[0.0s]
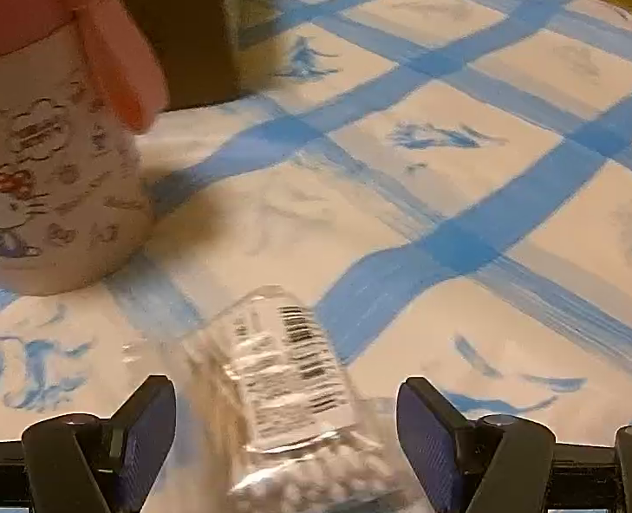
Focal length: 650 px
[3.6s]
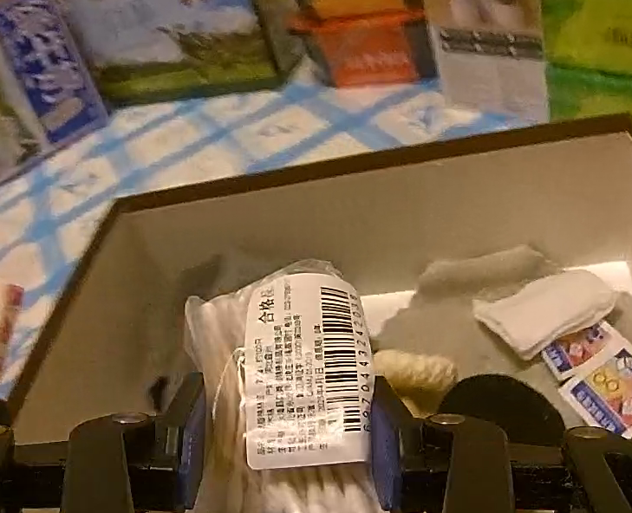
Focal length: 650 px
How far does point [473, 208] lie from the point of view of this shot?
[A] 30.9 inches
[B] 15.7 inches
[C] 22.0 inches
B
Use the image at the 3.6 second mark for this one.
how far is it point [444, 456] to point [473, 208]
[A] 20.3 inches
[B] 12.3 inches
B
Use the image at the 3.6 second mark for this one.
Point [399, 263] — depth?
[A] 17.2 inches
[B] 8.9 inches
A
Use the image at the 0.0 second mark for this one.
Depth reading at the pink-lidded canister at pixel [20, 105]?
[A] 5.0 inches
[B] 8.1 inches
B
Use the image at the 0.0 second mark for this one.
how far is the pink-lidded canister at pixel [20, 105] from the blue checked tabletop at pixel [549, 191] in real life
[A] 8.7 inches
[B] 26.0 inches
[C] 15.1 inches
A
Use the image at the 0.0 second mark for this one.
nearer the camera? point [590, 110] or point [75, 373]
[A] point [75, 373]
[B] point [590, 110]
A
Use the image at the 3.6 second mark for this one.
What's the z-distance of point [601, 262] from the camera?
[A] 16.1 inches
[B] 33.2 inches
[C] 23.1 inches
A
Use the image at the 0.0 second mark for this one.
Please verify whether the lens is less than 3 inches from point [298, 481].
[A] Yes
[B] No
B
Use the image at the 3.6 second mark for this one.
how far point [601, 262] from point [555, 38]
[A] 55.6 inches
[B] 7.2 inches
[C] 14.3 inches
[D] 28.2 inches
B
